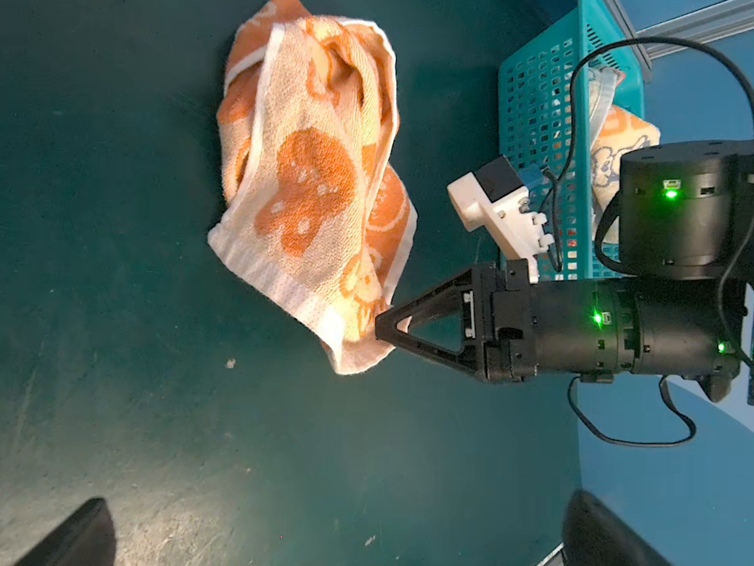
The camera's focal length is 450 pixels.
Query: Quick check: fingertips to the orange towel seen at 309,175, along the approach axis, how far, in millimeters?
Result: 183 millimeters or so.
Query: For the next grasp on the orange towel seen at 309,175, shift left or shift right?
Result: Looks like left.
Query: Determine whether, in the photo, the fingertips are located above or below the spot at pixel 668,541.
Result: In the photo, the fingertips are above the spot at pixel 668,541.
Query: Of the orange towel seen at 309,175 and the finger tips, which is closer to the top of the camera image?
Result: The orange towel seen at 309,175 is nearer the top of the camera image than the finger tips.
